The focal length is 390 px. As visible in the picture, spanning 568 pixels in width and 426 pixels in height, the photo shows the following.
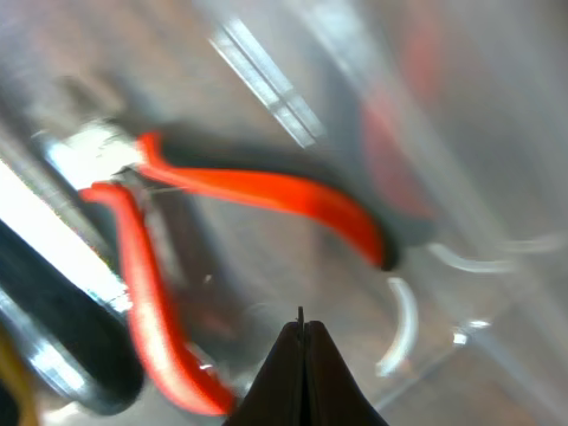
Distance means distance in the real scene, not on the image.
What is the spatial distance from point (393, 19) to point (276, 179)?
0.06 m

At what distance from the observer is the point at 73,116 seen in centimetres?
11.5

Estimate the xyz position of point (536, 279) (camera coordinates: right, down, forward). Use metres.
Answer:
(0.091, 0.024, 0.134)

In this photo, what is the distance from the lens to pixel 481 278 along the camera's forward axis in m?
0.13

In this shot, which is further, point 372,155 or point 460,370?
point 460,370

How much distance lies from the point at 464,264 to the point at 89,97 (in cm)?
13.1

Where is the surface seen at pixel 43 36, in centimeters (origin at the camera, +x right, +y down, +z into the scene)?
(-6.7, -4.9, 10.9)

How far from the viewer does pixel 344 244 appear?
12.7 cm

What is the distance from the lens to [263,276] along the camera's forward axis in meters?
0.13

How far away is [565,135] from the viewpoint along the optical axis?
120mm

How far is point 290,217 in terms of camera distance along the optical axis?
0.408ft

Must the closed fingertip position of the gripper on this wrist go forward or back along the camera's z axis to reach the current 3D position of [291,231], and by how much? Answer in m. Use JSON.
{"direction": "forward", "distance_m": 0.031}

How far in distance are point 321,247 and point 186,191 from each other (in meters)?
0.05

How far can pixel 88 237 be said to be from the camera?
0.404 feet

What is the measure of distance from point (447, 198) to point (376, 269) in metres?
0.03

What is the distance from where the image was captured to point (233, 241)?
126 millimetres

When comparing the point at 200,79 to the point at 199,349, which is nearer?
the point at 200,79

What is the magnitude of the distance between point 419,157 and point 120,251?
0.326 feet

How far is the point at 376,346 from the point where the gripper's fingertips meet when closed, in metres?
0.06

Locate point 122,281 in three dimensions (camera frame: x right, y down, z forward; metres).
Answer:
(-0.051, 0.022, 0.124)

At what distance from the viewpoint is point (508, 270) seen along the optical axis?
0.13m

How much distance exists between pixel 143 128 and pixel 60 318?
0.06 meters

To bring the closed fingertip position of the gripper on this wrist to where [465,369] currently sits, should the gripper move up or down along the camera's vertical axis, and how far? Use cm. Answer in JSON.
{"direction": "down", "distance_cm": 2.6}

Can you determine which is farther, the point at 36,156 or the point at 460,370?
the point at 460,370

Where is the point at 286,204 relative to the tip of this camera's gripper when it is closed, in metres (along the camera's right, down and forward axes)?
(-0.003, -0.037, 0.022)
